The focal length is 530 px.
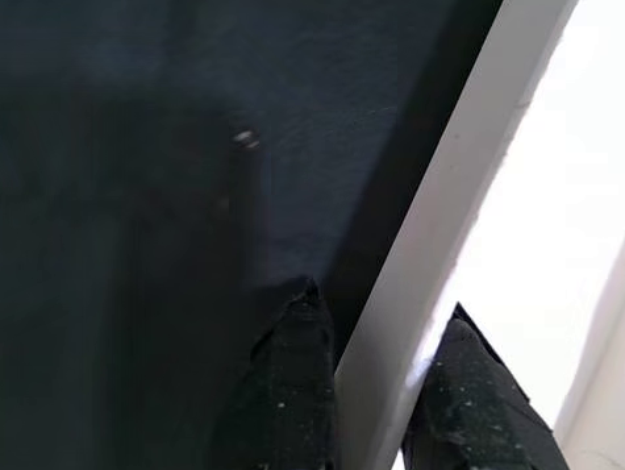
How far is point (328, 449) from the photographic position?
6.1cm

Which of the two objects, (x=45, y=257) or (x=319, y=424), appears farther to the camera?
(x=45, y=257)

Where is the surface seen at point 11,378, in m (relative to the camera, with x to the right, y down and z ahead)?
(-0.057, 0.027, 0.100)

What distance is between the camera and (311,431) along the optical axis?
0.06m

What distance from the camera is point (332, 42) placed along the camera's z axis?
0.11m

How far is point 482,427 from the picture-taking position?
63 millimetres

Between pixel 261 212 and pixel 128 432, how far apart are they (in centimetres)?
5.0

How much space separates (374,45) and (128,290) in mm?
68

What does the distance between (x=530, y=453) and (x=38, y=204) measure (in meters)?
0.09

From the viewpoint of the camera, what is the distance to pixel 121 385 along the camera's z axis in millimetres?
103

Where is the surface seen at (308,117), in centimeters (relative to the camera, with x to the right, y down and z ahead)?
(-0.1, -2.3, 10.7)

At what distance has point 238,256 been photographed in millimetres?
105

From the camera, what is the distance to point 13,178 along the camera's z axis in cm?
9.7

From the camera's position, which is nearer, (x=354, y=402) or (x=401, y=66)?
(x=354, y=402)

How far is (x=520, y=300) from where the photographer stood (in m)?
0.12

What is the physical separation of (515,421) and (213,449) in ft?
0.12

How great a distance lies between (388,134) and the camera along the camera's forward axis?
11.0cm

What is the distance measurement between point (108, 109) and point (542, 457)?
0.09m

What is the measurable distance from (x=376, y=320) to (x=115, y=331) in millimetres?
51

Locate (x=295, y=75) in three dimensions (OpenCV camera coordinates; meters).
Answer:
(-0.003, -0.031, 0.106)
